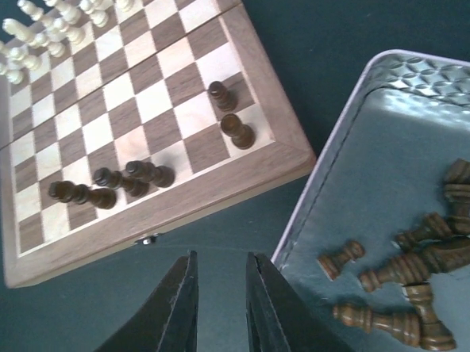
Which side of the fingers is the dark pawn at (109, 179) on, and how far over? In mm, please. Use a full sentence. The horizontal offset in the image from the tool tip to the dark pawn at (109, 179) is 73 millimeters to the left.
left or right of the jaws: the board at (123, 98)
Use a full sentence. To line up with the board at (123, 98), the gripper must shift left.
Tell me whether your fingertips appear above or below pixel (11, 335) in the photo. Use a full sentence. In the photo, the fingertips are above pixel (11, 335).
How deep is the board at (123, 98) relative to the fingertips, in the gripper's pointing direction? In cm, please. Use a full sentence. Along the tool axis, the board at (123, 98) sits beyond the tool tip by 19.8 centimeters.
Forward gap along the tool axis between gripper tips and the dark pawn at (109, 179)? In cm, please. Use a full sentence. The fingertips would come level with the dark pawn at (109, 179) after a forward move of 10.6 centimeters.
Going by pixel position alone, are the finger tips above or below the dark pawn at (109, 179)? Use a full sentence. The finger tips appear below the dark pawn at (109, 179) in the image.
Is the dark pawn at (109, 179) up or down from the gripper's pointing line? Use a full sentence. In the tool frame, pointing straight at the dark pawn at (109, 179) requires the gripper to move down.
